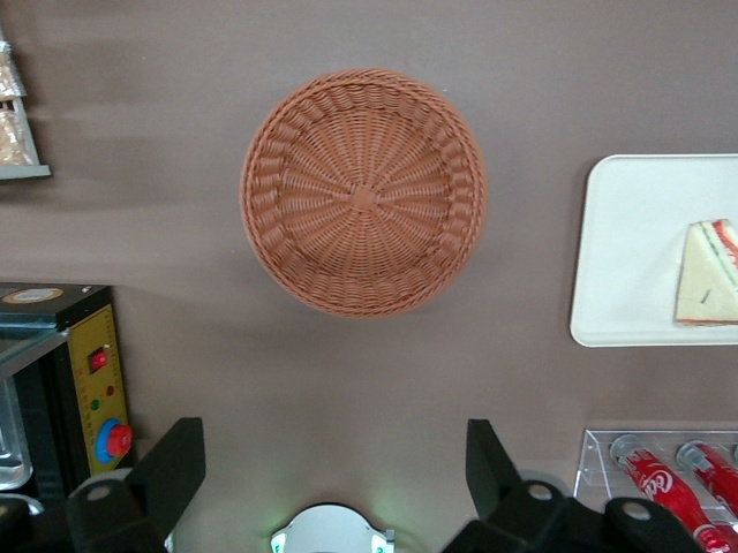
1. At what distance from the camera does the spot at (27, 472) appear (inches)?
20.3 in
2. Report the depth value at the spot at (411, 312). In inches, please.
24.8 in
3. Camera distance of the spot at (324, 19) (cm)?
52.6 cm
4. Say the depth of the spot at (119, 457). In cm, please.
61.9 cm
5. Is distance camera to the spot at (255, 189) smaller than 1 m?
Yes
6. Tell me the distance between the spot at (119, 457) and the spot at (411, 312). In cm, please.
45.5 cm
